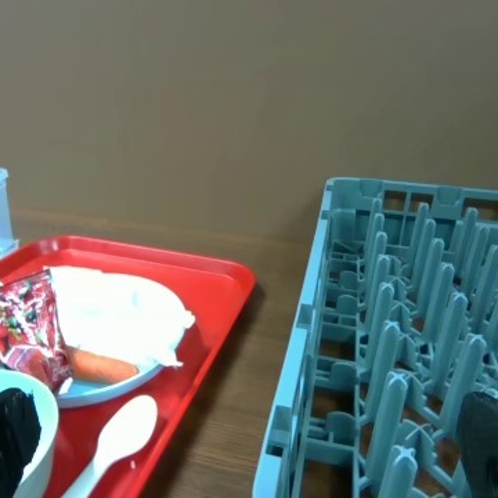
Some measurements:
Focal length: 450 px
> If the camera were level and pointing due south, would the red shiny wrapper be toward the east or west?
East.
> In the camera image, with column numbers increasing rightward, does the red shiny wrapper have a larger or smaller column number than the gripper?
Smaller.
